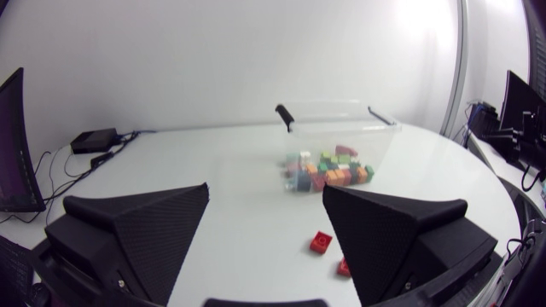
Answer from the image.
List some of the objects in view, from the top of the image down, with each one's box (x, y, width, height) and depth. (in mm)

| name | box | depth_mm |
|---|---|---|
| clear plastic bin | [276, 101, 125, 92] | 366 |
| red toy block | [335, 145, 22, 12] | 384 |
| green toy block | [320, 151, 11, 11] | 387 |
| green toy block | [338, 154, 13, 10] | 402 |
| red toy block | [311, 176, 15, 16] | 429 |
| red toy block | [310, 231, 22, 23] | 299 |
| red toy block | [337, 258, 14, 19] | 245 |

